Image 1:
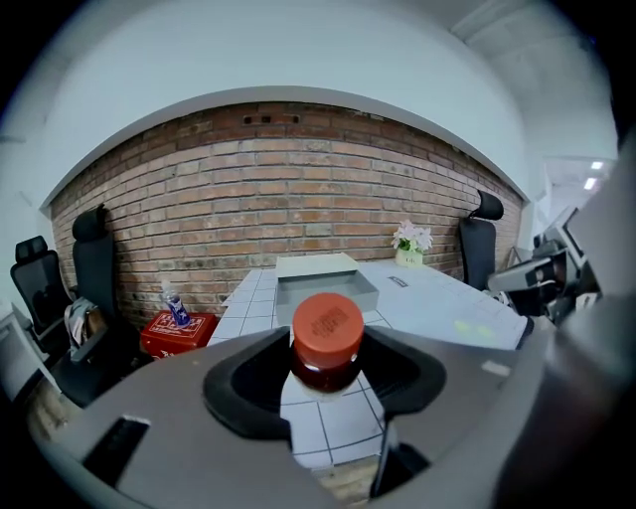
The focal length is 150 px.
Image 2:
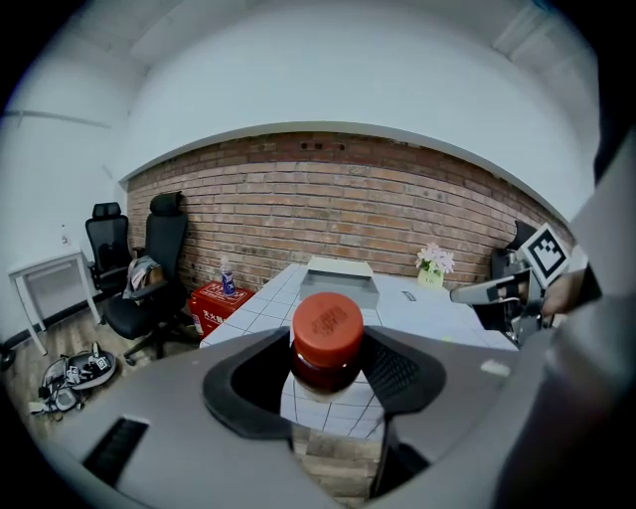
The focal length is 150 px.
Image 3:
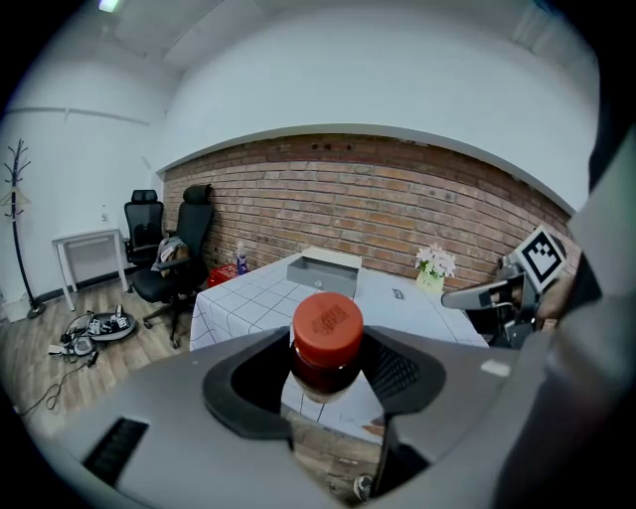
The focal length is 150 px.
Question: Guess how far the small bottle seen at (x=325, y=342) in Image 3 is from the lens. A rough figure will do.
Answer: 69 millimeters

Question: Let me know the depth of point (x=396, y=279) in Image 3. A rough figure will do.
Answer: 689 millimeters

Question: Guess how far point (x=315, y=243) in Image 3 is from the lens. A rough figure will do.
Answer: 845 millimeters

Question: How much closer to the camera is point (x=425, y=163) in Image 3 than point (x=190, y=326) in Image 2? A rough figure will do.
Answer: 441 millimeters

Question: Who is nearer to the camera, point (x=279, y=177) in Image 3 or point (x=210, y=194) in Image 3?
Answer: Point (x=279, y=177) in Image 3

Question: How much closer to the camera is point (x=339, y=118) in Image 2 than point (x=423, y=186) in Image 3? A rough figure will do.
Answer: 109 millimeters

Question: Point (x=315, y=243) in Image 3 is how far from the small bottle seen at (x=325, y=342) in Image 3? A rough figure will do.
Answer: 783 millimeters

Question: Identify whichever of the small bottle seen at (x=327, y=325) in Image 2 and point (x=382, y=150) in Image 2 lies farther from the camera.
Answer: Point (x=382, y=150) in Image 2

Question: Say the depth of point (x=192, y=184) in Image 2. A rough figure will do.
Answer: 804 millimeters

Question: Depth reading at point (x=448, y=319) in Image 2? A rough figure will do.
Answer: 370 millimeters

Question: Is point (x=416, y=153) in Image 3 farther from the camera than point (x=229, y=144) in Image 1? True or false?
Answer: True

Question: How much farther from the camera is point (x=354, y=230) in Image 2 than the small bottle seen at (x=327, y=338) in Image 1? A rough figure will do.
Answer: 675 millimeters

